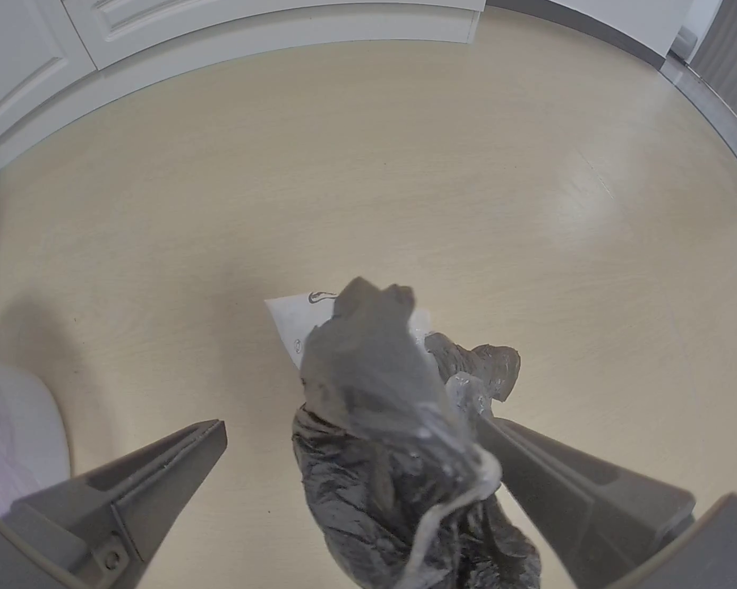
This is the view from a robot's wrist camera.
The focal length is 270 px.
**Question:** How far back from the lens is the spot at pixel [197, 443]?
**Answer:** Estimated at 68 mm.

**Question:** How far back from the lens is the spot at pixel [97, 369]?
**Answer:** Estimated at 183 mm.

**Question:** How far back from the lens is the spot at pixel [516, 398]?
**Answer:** Estimated at 199 mm.

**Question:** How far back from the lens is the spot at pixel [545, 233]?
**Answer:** Estimated at 262 mm.

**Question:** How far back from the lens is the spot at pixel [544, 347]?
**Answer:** Estimated at 215 mm.

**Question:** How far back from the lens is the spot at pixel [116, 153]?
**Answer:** Estimated at 297 mm.

